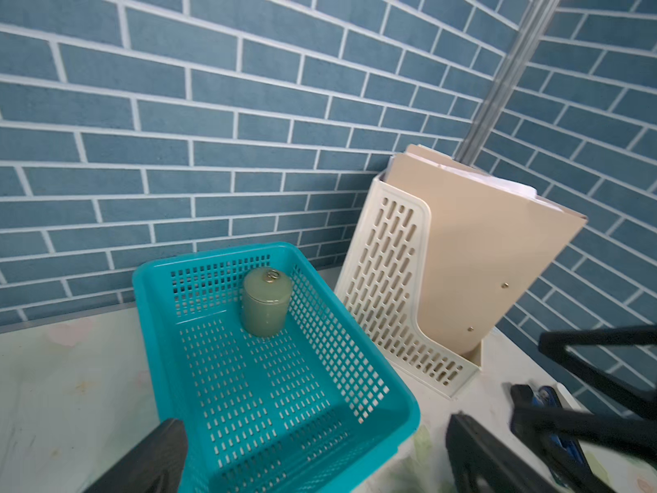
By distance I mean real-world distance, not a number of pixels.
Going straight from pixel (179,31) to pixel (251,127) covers 13.0 cm.
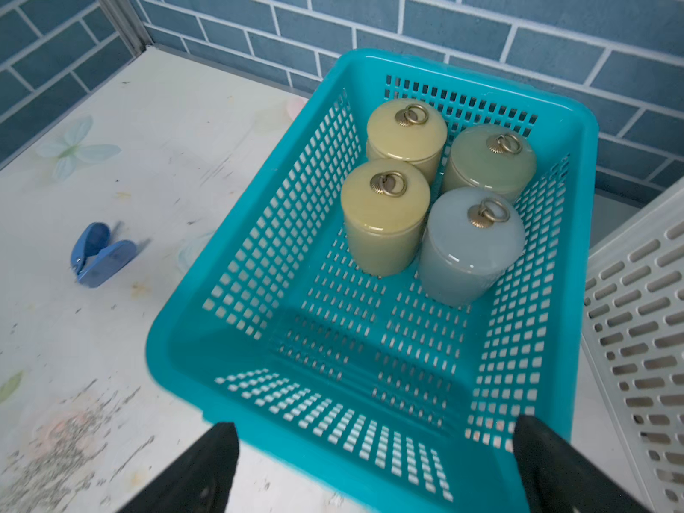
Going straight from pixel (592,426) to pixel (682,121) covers 30.0 cm.
